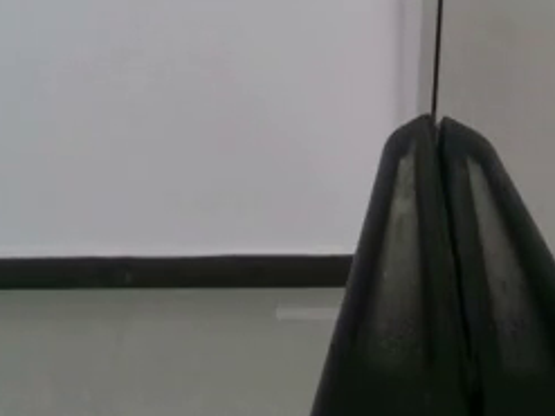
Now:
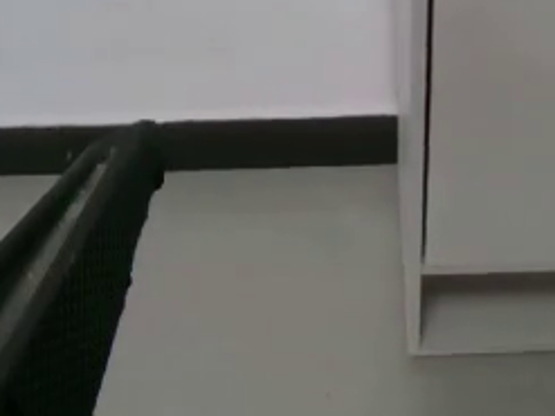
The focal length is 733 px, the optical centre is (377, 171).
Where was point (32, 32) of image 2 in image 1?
[110, 195]
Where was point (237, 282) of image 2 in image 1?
[271, 392]
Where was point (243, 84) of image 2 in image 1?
[277, 230]
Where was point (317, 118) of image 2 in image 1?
[335, 254]
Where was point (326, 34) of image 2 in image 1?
[346, 200]
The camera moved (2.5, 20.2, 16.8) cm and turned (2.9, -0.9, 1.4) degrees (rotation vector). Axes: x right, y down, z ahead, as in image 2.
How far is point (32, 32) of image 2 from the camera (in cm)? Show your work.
Same point in image 1: (110, 195)
Lens distortion: small
With the camera's turn undone = (110, 195) rotated by (-2.9, 0.9, -1.4) degrees = (123, 238)
Disparity in y = 238 - 32 = 206 px
Pixels from centre = 238 - 171 = 67 px
Depth = (focal length × move down - pixels from centre × move ahead) / disparity = (733 × 20.2 - 67 × 16.8) / 206 = (14806.6 - 1125.6) / 206 = 13681 / 206 = 66.4 cm
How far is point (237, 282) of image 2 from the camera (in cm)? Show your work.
Same point in image 1: (271, 392)
Lens distortion: small
With the camera's turn undone = (271, 392) rotated by (-2.9, 0.9, -1.4) degrees = (287, 435)
Disparity in y = 435 - 282 = 153 px
Pixels from centre = 435 - 171 = 264 px
Depth = (focal length × move down - pixels from centre × move ahead) / disparity = (733 × 20.2 - 264 × 16.8) / 153 = (14806.6 - 4435.2) / 153 = 10371.4 / 153 = 67.8 cm
